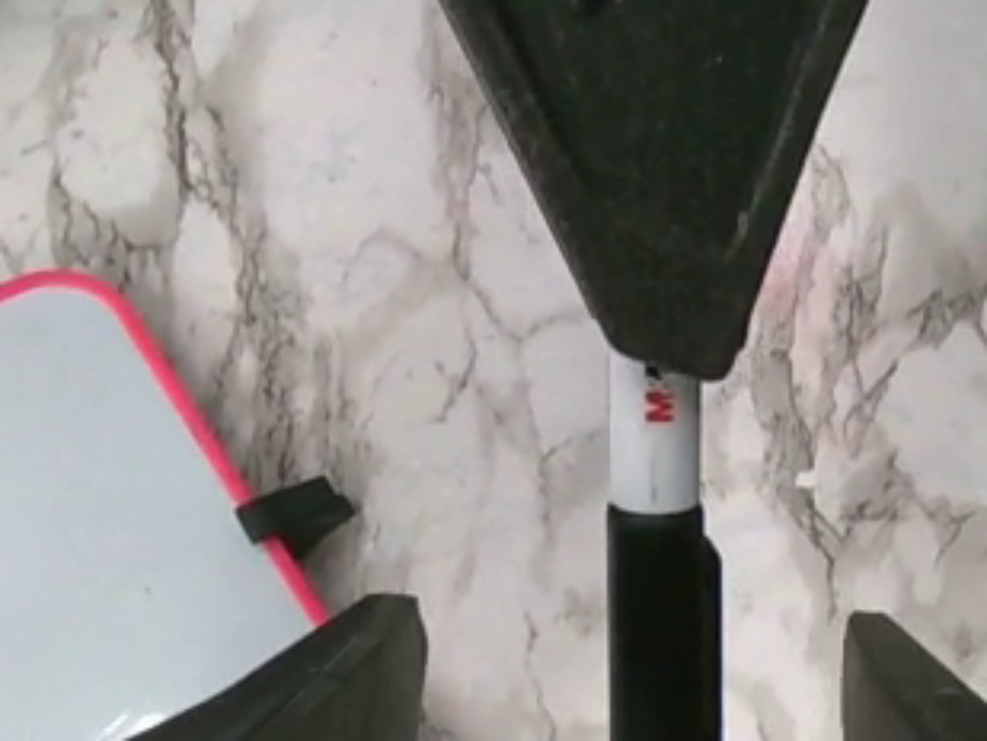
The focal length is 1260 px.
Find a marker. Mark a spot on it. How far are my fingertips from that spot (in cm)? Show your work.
Where the fingertips would meet: at (615, 646), depth ≈ 14.9 cm
Marker: at (656, 550), depth ≈ 13.5 cm
Ahead = object depth − fingertip depth = 13.5 − 14.9 = -1.4 cm
Right of the fingertips ≈ 0.5 cm
Down from the fingertips ≈ -1.2 cm
Straight-line distance = √(ahead² + right² + down²) = √((-1.4)² + 0.5² + (-1.2)²) = 1.9 cm
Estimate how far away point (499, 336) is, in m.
0.424
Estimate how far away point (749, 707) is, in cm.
40.0
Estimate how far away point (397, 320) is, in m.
0.429
